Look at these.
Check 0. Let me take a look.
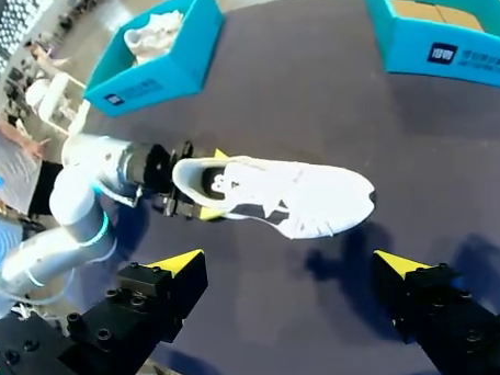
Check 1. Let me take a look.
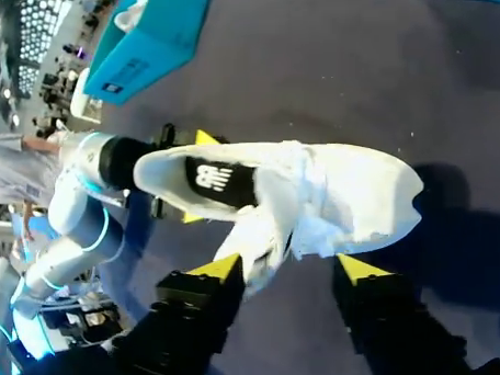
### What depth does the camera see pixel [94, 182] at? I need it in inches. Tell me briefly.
Close to 13.3 inches.

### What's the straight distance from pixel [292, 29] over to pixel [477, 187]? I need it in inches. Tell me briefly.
Looks like 11.9 inches.

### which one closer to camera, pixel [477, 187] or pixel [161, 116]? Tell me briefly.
Pixel [477, 187], it seems.

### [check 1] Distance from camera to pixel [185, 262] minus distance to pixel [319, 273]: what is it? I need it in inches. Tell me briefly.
Roughly 5.2 inches farther from the camera.

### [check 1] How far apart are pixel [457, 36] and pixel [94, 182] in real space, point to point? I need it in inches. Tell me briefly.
approx 22.1 inches

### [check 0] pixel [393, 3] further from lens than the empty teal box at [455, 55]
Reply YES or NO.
YES

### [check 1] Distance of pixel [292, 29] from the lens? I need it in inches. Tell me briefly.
About 10.3 inches.

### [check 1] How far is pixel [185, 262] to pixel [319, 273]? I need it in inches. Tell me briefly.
Approximately 9.1 inches.

